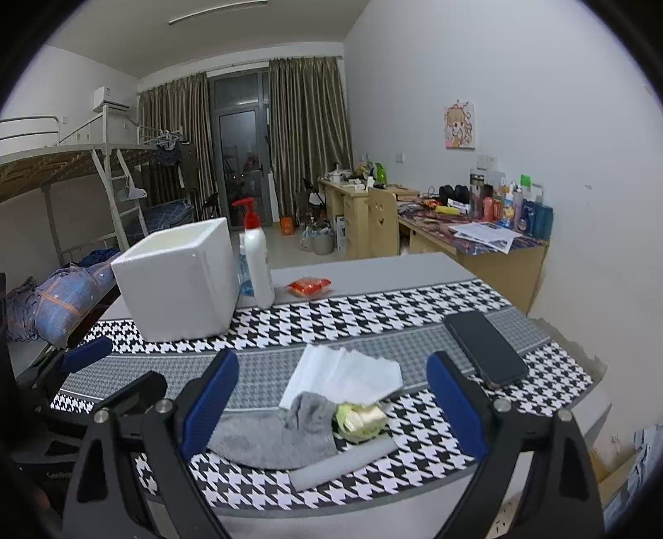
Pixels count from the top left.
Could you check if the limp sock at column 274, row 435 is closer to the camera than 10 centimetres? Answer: no
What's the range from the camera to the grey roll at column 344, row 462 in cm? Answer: roughly 19 centimetres
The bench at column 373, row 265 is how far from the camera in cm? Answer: roughly 61 centimetres
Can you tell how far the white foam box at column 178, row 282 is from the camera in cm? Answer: roughly 33 centimetres
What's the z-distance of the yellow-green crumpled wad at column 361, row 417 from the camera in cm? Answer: roughly 22 centimetres
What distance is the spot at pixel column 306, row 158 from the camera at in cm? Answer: roughly 346 centimetres
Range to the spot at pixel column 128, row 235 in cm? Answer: roughly 242 centimetres
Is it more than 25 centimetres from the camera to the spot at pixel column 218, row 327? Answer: yes
